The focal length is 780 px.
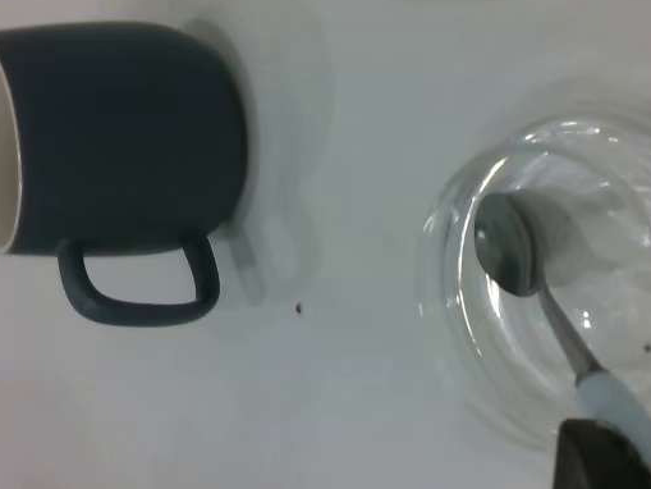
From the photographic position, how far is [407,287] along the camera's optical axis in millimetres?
251

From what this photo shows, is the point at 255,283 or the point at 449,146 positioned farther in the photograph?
the point at 255,283

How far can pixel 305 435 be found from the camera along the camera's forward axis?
0.309 metres

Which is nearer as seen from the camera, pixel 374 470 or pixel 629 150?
pixel 629 150

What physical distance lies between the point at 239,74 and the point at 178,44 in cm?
2.6

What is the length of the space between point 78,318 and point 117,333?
0.057 meters

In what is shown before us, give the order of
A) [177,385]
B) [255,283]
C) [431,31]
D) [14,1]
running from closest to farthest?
[431,31]
[255,283]
[177,385]
[14,1]

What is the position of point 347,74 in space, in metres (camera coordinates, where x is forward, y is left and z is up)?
(0.261, -0.007, 0.056)

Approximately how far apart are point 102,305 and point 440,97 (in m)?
0.139

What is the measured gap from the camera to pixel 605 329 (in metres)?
0.194

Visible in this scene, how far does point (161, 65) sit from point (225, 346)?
126 millimetres

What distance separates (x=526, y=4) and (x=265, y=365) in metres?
0.183

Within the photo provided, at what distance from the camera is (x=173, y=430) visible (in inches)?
15.80

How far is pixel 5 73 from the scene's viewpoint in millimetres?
260

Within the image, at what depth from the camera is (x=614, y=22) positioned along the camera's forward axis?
184 millimetres

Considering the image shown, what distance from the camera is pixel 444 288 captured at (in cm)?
23.7

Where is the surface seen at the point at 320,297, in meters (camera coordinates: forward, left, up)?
(0.289, 0.002, -0.020)

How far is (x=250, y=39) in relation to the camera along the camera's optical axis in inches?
11.91

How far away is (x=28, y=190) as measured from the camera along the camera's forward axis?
0.853ft

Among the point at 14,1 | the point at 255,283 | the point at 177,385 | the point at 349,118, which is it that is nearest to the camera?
the point at 349,118

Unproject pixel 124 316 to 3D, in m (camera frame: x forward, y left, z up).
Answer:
(0.282, 0.072, -0.026)

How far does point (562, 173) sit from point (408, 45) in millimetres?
66

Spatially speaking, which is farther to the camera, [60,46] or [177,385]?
[177,385]
